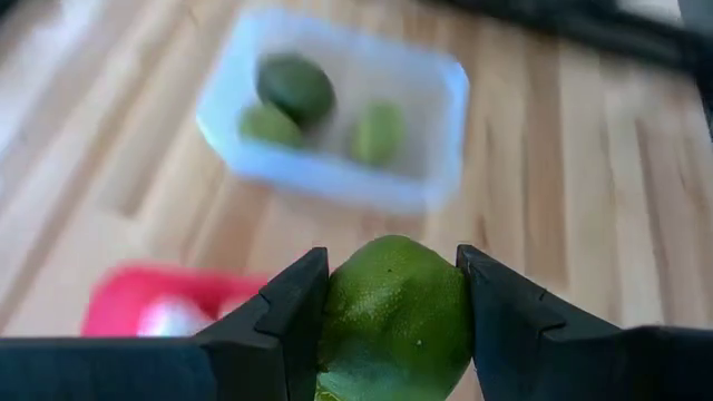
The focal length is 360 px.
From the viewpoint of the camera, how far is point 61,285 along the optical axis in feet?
0.810

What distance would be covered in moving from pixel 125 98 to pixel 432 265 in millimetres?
326

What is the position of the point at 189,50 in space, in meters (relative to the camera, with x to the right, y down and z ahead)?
(-0.159, -0.144, 0.337)

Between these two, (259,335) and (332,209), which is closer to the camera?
(259,335)

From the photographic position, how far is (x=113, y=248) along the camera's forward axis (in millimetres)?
261

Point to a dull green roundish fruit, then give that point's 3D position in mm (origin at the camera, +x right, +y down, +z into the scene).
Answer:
(392, 318), at (8, 26, 83)

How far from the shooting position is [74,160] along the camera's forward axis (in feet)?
0.921

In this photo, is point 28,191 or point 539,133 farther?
point 539,133

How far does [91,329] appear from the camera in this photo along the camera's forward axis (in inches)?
7.57

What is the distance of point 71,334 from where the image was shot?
0.802ft

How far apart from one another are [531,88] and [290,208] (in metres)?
0.289

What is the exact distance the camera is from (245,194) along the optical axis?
0.293 m

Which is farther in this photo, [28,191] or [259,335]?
[28,191]

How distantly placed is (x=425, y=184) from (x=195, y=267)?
19.9 cm

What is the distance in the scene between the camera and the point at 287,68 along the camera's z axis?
0.933 ft

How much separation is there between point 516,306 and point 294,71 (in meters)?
0.263

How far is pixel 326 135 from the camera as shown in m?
0.324

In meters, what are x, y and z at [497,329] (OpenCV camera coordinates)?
(0.029, 0.026, 0.075)
